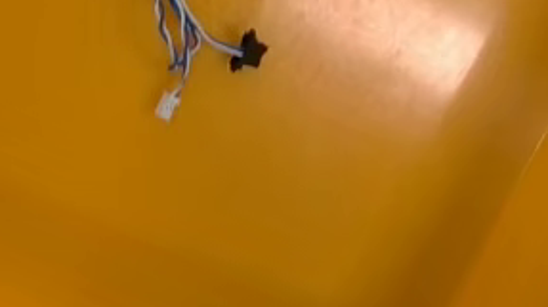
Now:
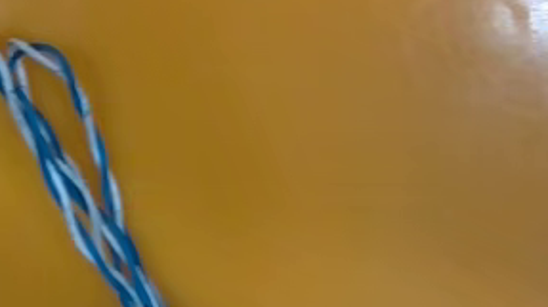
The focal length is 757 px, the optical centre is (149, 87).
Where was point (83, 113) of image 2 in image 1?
out of view
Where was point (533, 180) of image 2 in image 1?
out of view
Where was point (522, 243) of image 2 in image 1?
out of view
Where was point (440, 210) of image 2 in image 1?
out of view
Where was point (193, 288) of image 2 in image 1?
out of view
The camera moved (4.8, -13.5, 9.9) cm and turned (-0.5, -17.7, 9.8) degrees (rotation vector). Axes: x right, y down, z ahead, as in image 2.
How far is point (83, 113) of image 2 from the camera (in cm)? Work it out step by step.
Same point in image 1: out of view, so can't triangulate
Estimated depth: about 11.6 cm
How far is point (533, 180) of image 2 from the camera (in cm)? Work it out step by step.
Same point in image 1: out of view, so can't triangulate
Estimated depth: about 12.1 cm
